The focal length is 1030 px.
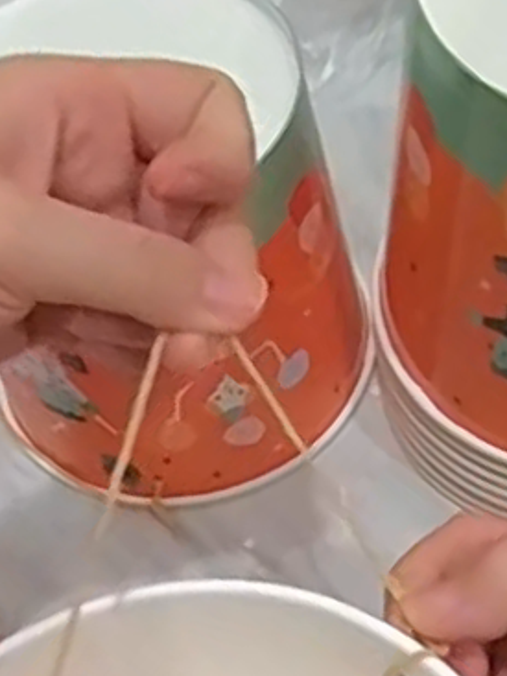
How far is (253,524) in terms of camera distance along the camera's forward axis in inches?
16.50

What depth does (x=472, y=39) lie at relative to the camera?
0.934 feet

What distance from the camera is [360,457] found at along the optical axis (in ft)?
1.378

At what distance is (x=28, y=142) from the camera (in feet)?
0.815

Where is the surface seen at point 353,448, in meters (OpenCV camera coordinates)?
(0.041, 0.045, 0.421)

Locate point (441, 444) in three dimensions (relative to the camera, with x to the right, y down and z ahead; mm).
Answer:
(71, 40, 385)

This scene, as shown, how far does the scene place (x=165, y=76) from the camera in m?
0.266

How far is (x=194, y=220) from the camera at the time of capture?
0.273 metres

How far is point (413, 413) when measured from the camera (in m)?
0.389

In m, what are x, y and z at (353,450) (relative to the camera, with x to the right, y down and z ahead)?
(0.041, 0.046, 0.421)

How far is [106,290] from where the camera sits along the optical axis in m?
0.236

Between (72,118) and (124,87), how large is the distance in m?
0.016

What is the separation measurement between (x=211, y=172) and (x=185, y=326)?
0.038 metres

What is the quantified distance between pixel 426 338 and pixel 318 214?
0.057m

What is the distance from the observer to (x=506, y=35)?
11.25 inches
